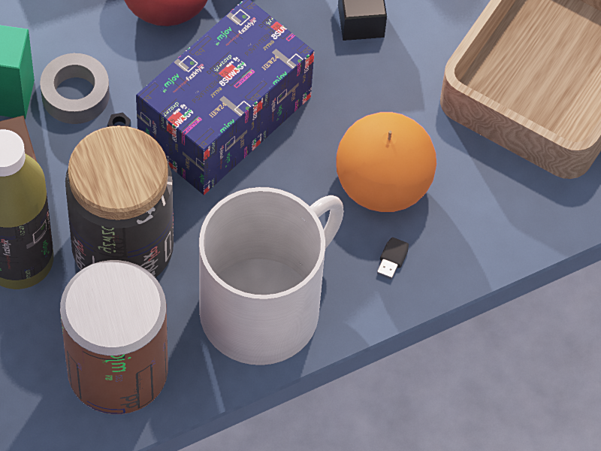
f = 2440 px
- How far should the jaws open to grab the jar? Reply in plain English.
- The estimated width of the jar is 0.08 metres.
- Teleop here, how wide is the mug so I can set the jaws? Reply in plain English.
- The breadth of the mug is about 0.09 metres.
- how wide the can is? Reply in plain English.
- The span of the can from edge to edge is 0.07 metres.
